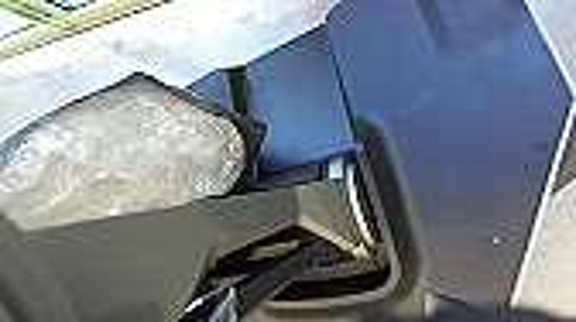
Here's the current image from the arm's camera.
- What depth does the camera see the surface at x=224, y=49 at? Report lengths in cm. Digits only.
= 84
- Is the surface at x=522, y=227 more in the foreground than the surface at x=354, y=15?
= yes
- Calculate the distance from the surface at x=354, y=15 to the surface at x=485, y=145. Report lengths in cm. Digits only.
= 24
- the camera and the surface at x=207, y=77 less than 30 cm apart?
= no
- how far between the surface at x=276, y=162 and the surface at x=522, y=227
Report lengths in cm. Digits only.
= 32
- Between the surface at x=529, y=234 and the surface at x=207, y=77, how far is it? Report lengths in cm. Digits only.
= 52
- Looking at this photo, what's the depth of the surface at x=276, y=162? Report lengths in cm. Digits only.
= 50
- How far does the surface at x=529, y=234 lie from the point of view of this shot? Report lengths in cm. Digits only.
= 32
